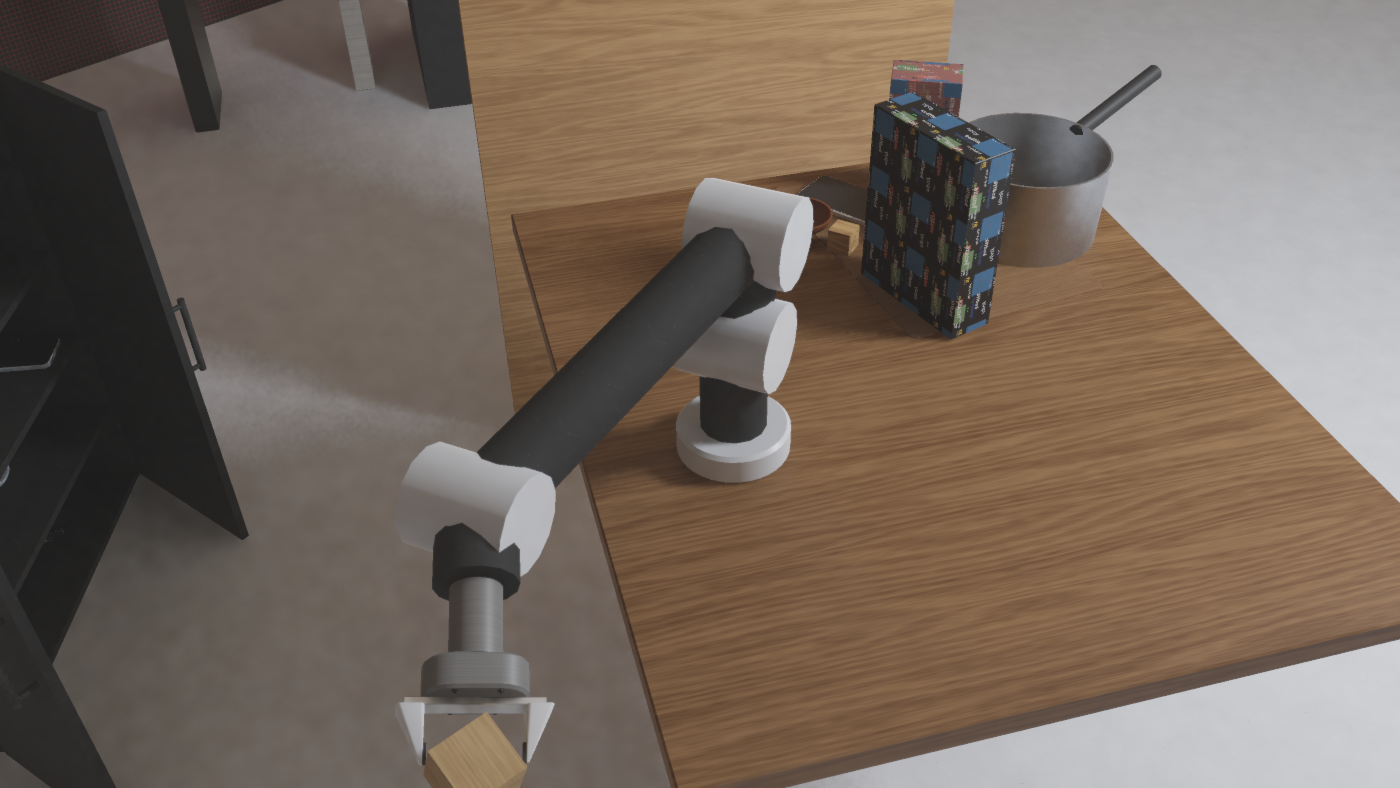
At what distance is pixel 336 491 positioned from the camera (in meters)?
2.259

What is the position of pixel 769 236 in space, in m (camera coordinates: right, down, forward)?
(0.063, -0.144, 1.155)

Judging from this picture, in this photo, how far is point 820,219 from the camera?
65.96 inches

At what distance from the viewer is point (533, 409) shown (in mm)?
1067

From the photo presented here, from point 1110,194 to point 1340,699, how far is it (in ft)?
4.868

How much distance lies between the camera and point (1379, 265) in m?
2.780

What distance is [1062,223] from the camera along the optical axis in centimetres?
155.3

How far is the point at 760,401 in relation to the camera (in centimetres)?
126.8

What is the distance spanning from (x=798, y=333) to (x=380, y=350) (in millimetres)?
1338

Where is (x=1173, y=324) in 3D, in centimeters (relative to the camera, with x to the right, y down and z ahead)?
(56.0, -8.2, 149.5)

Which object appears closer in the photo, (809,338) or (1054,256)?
(809,338)

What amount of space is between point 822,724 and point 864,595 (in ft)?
0.497

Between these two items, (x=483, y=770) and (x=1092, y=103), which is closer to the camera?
(x=483, y=770)

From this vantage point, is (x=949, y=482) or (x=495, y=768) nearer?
(x=495, y=768)

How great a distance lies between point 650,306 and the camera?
112.1 centimetres

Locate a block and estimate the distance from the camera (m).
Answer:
(843,237), 1.604 m

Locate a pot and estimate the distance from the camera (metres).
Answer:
[1057, 161], 1.689 metres

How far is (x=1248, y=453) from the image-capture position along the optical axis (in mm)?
1316

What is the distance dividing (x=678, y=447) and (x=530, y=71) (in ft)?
2.880
